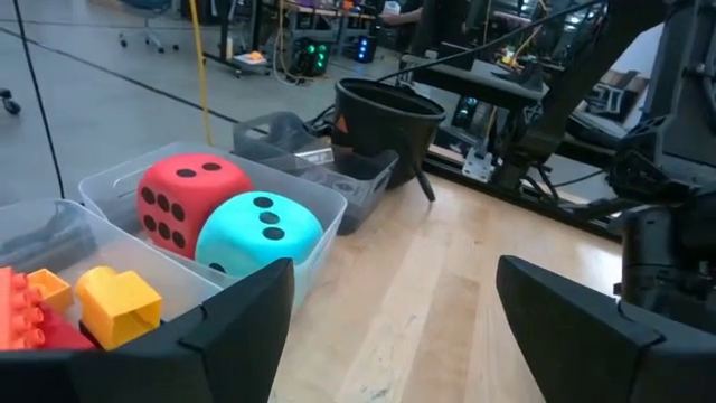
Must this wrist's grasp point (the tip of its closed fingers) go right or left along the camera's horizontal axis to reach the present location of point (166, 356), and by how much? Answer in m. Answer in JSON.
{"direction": "left", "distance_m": 0.037}

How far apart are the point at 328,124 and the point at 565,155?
0.672 m

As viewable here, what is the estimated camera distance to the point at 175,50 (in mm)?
4190

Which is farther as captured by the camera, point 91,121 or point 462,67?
point 91,121

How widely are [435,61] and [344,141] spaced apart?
2.085ft

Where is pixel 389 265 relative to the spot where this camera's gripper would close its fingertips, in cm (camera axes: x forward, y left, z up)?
(30.9, -2.3, -5.1)

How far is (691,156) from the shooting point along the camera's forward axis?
31.7 cm

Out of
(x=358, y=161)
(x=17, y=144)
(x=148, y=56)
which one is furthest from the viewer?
(x=148, y=56)

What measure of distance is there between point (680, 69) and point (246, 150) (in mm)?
453

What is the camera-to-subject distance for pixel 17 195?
1.566 m

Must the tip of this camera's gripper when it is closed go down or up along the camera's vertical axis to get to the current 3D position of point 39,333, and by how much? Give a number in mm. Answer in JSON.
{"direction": "down", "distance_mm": 56}

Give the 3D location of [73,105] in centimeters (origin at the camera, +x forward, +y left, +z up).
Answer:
(244.8, 196.4, 67.9)

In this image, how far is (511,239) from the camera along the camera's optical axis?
54.5 cm

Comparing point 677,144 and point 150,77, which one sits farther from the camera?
point 150,77

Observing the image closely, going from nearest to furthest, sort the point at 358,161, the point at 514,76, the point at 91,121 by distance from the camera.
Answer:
the point at 358,161
the point at 514,76
the point at 91,121

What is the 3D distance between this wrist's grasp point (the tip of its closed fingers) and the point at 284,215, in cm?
21.0

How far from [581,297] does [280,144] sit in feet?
1.642

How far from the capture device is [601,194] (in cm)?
81.0

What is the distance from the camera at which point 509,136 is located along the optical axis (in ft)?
2.121

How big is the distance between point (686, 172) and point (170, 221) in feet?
1.453

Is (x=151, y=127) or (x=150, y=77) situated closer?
(x=151, y=127)

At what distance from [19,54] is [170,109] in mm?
1457

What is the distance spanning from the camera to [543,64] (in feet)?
3.283

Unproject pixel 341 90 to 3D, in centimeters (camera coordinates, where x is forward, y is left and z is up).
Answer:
(51.4, 2.7, 16.3)

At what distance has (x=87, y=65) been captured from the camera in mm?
3189

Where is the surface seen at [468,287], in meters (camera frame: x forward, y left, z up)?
(0.419, -0.124, -0.095)

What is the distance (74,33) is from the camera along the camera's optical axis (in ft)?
12.827
